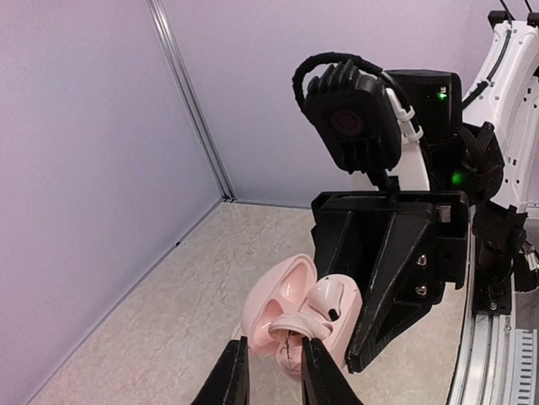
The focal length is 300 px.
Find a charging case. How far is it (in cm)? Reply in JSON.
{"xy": [274, 331], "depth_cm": 10.5}
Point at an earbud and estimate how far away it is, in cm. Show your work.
Pixel: (324, 295)
Endpoints: (318, 312), (341, 282)
Span in pixels = sqrt((341 - 318)^2 + (312 - 282)^2) = 38 px
Physical span: about 1.5 cm
Distance from the camera = focal length * physical span / span in pixels = 300 * 1.5 / 38 = 11.8 cm
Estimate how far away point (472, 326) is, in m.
0.359
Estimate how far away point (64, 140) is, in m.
0.545
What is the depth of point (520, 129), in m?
0.292
